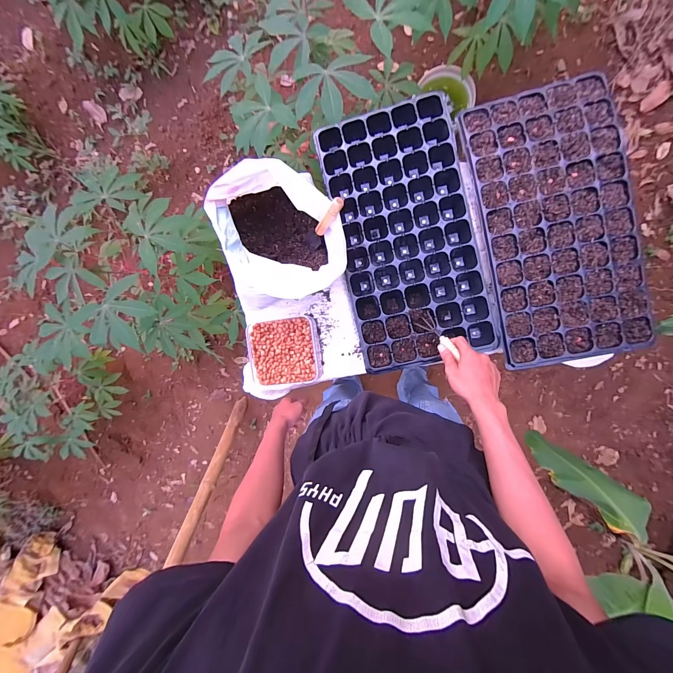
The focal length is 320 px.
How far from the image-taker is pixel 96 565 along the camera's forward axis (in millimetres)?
1618

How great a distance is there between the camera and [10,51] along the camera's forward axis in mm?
1509

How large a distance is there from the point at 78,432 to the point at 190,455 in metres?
0.485

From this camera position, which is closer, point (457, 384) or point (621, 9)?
point (457, 384)

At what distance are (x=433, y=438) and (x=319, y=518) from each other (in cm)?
25.4

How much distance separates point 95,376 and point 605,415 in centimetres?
232.1

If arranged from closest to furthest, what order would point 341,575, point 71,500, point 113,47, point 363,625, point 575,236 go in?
1. point 363,625
2. point 341,575
3. point 575,236
4. point 113,47
5. point 71,500

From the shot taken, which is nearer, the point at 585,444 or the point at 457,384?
the point at 457,384

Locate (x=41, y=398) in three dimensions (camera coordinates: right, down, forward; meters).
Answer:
(-1.174, 0.246, 1.263)

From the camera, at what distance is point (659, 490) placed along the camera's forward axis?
1520mm

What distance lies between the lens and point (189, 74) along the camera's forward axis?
138.0 cm

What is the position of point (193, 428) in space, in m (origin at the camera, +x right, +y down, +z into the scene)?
(-0.698, 0.449, 1.552)

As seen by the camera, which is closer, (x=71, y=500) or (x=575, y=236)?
(x=575, y=236)

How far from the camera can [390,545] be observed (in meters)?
0.270

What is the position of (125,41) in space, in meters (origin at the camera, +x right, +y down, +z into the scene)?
(-0.883, -1.235, 1.331)

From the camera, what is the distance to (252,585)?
25.0 cm

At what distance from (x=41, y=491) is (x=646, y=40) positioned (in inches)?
125.97

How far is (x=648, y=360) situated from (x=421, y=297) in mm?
1487

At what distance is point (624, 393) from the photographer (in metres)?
1.489

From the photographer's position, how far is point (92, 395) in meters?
1.318

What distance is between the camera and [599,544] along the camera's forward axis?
5.238ft

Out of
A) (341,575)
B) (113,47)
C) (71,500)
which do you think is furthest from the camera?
(71,500)

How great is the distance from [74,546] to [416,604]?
2153mm
